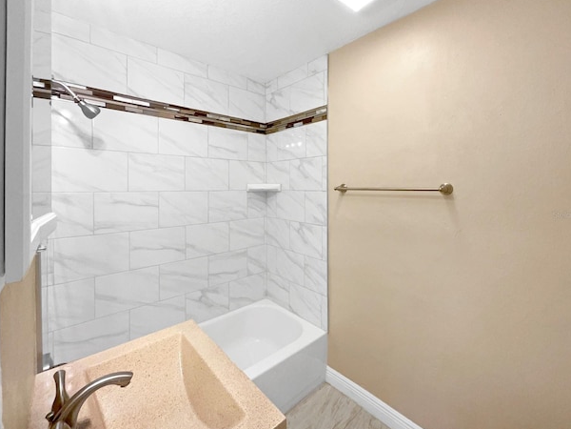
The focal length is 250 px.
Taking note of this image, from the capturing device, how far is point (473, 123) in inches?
48.7

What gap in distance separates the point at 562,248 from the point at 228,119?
2.16 meters

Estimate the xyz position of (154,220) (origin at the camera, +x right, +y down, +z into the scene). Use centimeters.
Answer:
(-92, 4, 179)

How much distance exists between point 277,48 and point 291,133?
61cm

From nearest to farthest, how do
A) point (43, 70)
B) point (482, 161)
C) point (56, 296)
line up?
point (43, 70) → point (482, 161) → point (56, 296)

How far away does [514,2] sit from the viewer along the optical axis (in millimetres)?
1117

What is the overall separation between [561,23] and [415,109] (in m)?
0.58

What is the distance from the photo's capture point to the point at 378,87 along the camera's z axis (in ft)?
5.18

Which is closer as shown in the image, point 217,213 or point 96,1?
point 96,1

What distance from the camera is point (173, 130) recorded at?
1.85m

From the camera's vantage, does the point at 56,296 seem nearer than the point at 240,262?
Yes

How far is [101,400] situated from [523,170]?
1.83 meters

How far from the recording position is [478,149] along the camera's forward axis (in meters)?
1.23

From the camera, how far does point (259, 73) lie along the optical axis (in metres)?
2.17

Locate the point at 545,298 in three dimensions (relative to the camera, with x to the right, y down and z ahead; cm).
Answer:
(109, 35, 107)

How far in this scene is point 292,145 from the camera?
6.95 feet

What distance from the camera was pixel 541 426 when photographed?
1.09 meters

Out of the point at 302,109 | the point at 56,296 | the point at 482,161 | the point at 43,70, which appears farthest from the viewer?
the point at 302,109

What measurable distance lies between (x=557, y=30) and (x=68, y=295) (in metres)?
2.70

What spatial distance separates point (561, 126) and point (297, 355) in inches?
71.4

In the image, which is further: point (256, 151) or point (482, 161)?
point (256, 151)

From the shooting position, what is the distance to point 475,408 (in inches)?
50.1

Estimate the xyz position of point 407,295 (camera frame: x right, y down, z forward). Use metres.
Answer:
(0.72, 0.47, 1.50)
